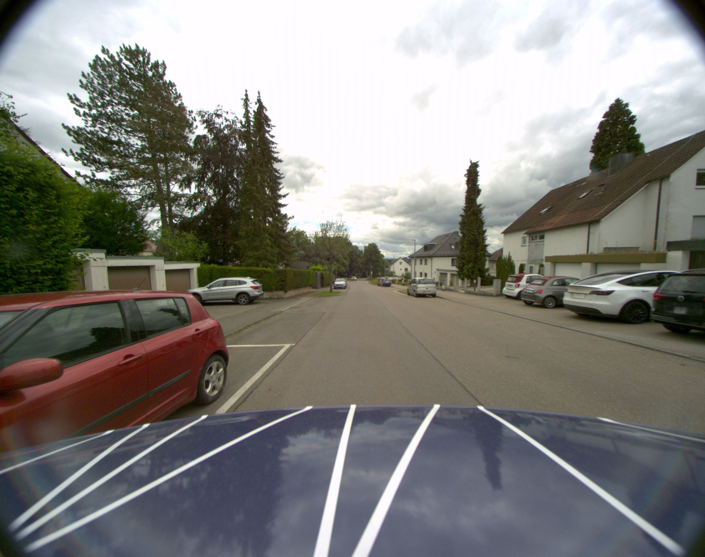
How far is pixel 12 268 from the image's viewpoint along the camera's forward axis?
144 inches

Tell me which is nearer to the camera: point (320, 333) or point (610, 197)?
point (320, 333)

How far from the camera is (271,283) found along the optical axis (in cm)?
1826

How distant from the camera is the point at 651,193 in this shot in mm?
15210

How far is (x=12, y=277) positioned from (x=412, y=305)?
13.7 meters

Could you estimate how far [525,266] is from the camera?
1012 inches

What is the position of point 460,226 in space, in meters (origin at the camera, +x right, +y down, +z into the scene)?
(11.16, -5.76, 25.85)

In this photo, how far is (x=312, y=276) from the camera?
91.5 ft

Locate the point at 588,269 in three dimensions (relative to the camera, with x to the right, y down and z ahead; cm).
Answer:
(1266, -64, 1334)

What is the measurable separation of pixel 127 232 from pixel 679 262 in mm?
29225

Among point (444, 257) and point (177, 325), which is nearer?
point (177, 325)

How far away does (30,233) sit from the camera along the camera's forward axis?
12.7ft

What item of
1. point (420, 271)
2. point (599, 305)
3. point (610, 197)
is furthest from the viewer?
point (420, 271)

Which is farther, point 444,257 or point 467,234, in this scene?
point 444,257

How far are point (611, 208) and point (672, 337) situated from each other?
13.9 meters

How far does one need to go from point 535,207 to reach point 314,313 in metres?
28.9

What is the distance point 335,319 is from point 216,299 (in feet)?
27.2

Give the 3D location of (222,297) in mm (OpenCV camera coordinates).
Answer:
(-7558, 907, 14265)

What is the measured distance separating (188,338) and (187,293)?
532 inches

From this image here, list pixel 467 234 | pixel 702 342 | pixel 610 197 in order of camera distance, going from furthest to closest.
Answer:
pixel 467 234
pixel 610 197
pixel 702 342

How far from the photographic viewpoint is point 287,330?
8185mm

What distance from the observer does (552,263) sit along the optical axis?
53.0 feet

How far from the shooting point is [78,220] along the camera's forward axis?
444 cm
